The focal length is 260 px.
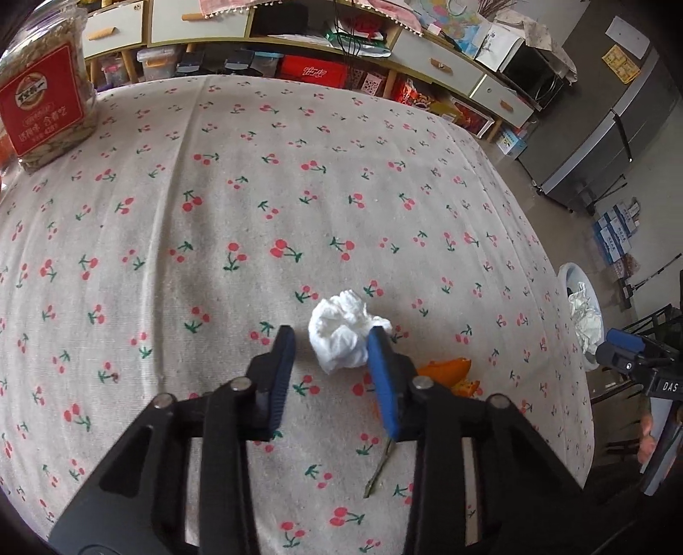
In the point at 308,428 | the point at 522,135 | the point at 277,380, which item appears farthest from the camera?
the point at 522,135

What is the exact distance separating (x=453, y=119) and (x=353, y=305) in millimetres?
1263

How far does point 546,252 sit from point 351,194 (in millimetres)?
1208

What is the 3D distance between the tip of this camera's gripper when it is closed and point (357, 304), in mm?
24

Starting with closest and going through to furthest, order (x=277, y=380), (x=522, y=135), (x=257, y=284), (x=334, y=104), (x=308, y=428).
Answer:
(x=277, y=380) < (x=308, y=428) < (x=257, y=284) < (x=334, y=104) < (x=522, y=135)

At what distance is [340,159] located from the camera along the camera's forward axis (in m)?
0.19

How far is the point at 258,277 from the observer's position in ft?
0.44

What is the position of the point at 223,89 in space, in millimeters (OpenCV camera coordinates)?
(-104, -175, 198)

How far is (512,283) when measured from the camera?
196mm

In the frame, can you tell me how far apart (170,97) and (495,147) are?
66.57 inches

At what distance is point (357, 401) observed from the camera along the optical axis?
118 mm

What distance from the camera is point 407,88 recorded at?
91.1 centimetres

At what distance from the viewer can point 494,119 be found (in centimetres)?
110.1

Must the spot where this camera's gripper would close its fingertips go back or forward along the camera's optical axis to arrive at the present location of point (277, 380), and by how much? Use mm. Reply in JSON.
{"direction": "back", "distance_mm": 50}

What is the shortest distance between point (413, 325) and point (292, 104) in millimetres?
218

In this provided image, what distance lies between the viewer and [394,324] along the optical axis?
0.473 ft

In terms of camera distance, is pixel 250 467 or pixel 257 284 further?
pixel 257 284

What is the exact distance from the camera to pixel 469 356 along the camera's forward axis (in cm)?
14.8

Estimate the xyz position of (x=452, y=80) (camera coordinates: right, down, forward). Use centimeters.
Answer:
(54.7, -84.2, 85.6)

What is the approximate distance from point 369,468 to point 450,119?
1.31m

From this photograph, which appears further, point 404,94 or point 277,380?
point 404,94

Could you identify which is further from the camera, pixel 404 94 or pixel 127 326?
pixel 404 94

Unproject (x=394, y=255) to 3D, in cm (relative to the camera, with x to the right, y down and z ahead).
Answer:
(4.2, -0.9, 16.7)

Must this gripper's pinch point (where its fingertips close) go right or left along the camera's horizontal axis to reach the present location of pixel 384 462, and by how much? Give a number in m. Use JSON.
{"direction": "right", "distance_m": 0.028}

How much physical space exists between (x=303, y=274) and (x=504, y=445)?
121mm

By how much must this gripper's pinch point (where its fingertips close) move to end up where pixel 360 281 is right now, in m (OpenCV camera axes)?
(0.017, -0.028, 0.020)

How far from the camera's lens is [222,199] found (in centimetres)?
14.6
